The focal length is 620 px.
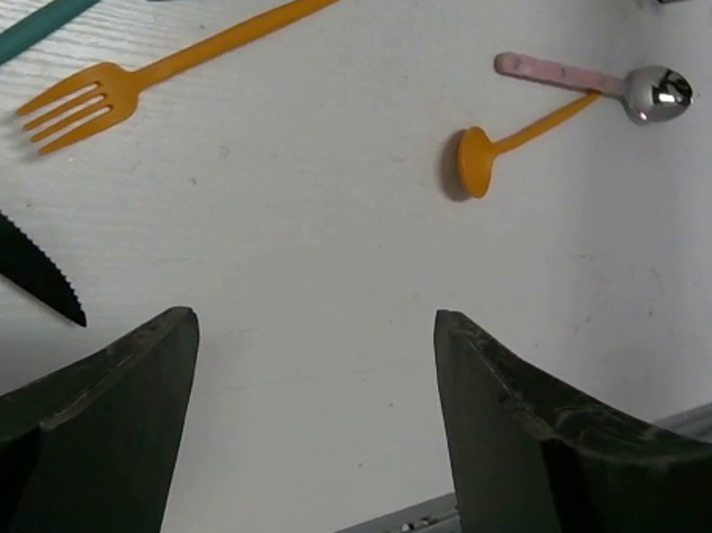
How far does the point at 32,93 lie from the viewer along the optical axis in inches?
8.53

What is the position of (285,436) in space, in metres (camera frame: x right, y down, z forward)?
(-0.036, 0.087, 0.314)

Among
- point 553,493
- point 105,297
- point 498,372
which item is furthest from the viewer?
point 105,297

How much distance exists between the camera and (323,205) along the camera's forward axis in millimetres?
306

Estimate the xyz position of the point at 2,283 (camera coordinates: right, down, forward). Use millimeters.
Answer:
(-130, 6, 220)

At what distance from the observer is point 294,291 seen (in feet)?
0.996

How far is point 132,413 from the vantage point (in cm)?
10.3

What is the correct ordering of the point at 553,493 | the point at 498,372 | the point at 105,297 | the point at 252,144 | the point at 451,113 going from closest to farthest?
1. the point at 553,493
2. the point at 498,372
3. the point at 105,297
4. the point at 252,144
5. the point at 451,113

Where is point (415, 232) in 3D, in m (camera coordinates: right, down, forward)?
(0.033, -0.020, 0.349)

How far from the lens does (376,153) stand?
322mm

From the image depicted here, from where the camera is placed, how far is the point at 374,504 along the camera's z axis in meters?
0.363

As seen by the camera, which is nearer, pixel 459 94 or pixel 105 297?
pixel 105 297

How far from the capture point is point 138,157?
245mm

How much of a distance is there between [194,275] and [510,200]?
0.719 feet

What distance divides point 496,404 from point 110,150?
0.198 meters

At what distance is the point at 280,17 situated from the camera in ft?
0.896

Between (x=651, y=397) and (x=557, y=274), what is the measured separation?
0.213m

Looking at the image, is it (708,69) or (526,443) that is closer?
(526,443)

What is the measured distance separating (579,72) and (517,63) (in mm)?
65

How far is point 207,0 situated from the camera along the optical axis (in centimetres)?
25.2

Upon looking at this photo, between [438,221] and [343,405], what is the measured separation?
118 mm

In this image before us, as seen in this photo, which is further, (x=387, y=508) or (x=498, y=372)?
(x=387, y=508)

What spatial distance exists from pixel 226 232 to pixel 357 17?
12.6cm
